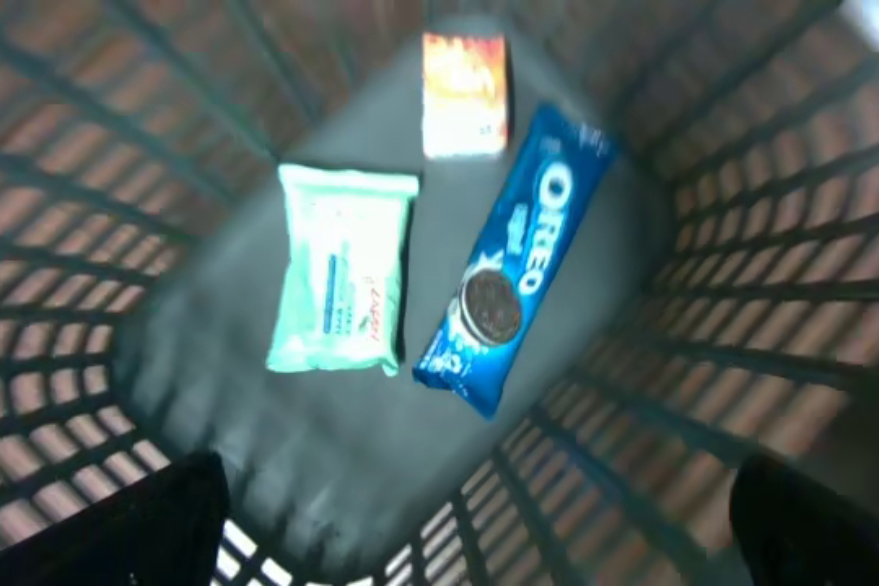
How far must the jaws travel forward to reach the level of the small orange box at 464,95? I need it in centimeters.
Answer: 30.4 centimeters
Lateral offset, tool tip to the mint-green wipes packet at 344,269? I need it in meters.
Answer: Left 0.083 meters
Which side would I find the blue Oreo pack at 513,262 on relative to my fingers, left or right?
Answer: Right
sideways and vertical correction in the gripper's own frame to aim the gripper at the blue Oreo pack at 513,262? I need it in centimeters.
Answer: Right 2.5 centimeters, then down 6.2 centimeters
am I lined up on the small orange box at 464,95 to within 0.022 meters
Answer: No
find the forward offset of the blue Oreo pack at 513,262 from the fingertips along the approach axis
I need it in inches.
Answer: 9.9 inches
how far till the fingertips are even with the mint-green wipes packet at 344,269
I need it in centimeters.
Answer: 23.7 centimeters
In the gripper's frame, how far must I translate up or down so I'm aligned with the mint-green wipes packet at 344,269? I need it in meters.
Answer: Down 0.061 meters
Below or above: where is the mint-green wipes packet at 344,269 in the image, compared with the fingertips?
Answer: Above
